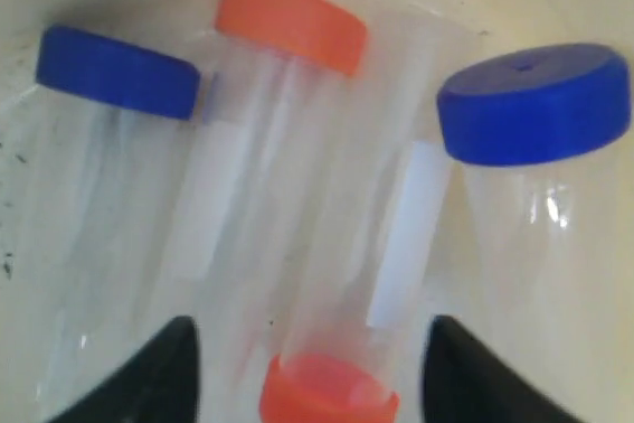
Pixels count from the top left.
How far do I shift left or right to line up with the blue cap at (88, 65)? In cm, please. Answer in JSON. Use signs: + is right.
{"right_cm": -4.5}

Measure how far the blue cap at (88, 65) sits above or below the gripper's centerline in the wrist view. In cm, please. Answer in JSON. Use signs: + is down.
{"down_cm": -6.0}

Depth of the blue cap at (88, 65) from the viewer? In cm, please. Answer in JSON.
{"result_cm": 11.2}

